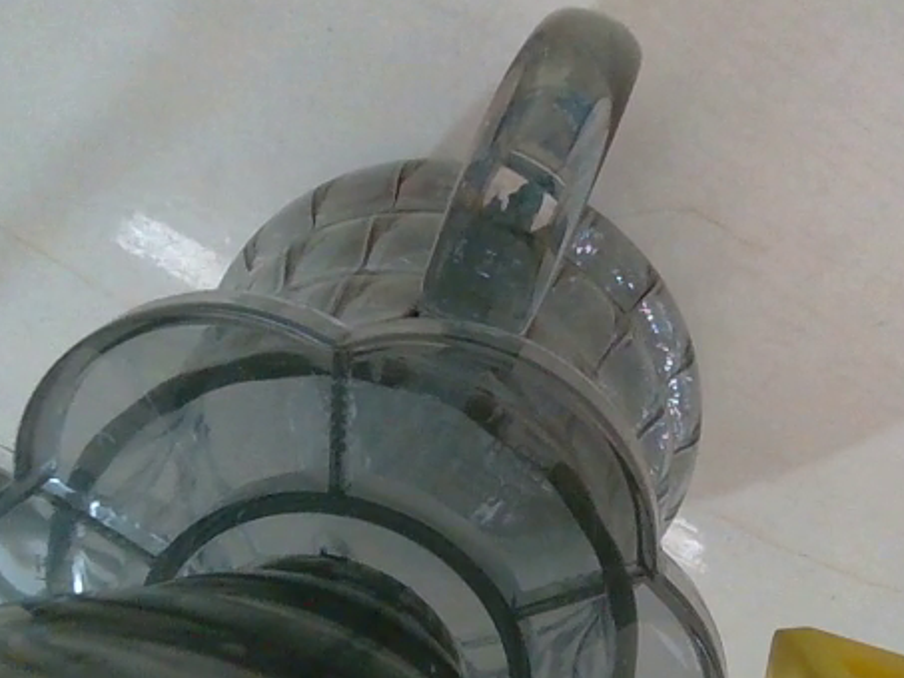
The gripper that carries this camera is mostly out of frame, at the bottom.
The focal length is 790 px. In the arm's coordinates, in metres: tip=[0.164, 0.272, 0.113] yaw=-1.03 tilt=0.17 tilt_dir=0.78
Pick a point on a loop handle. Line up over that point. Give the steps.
Loop handle: at (531, 164)
Spot straight below the gripper: (568, 626)
Offset right in the picture ≈ -0.005 m
Offset up in the picture ≈ 0.057 m
Picture right, in the arm's axes = (cos(yaw), sin(yaw)) = (cos(-1.03), sin(-1.03)) = (0.515, -0.857)
Picture up, in the arm's axes = (-sin(yaw), cos(yaw)) = (0.857, 0.515)
Move = offset right × picture right + offset up × picture up = -0.005 × (0.515, -0.857) + 0.057 × (0.857, 0.515) = (0.046, 0.034) m
Goal = tip + move = (0.164, 0.272) + (0.046, 0.034) = (0.210, 0.306) m
Distance to move = √(0.046² + 0.034²) = 0.057 m
Lined up already (within 0.02 m)? 0.057 ≥ 0.02, so no
